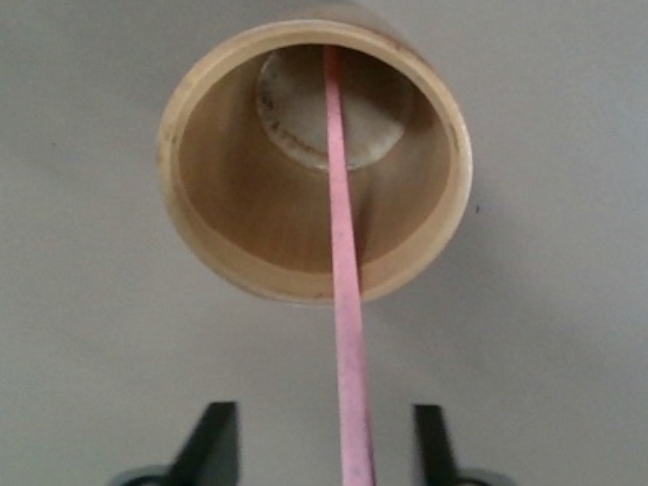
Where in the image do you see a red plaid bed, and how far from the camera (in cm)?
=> red plaid bed not found
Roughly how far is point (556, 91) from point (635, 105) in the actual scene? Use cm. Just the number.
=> 3.8
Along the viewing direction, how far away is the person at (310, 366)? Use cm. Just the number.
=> can't see any person
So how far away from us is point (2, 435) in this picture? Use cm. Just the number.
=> 36.2
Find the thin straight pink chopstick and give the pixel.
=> (349, 355)
